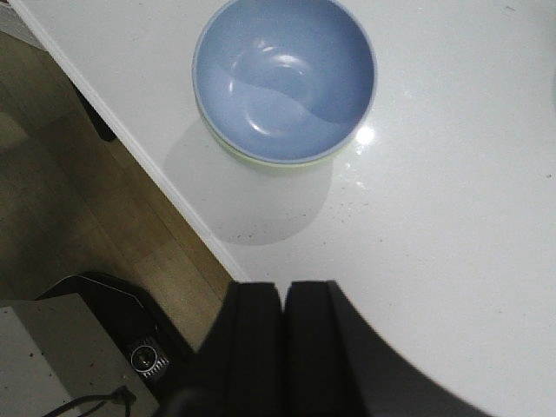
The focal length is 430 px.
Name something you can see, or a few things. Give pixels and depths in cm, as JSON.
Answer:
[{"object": "blue bowl", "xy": [285, 78], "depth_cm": 36.6}]

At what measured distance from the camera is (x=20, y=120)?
1.24m

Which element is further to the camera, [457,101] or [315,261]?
[457,101]

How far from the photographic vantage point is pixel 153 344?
95.1cm

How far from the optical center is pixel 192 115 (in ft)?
1.25

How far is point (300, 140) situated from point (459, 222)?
0.493 ft

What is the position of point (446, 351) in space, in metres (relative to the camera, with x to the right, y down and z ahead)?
(0.129, 0.115, 0.324)

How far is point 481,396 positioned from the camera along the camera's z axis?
31.5 centimetres

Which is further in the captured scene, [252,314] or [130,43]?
[130,43]

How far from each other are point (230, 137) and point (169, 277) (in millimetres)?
849

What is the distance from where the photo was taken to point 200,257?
113.1 centimetres

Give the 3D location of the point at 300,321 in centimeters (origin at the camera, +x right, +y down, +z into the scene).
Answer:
(0.6, 2.7, 9.5)

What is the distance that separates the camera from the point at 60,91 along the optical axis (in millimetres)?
1283

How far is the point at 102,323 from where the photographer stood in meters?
0.94

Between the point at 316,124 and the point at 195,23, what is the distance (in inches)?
6.46

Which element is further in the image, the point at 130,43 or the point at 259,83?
the point at 130,43

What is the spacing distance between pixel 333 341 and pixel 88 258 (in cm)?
114.4

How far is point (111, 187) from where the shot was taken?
3.897ft
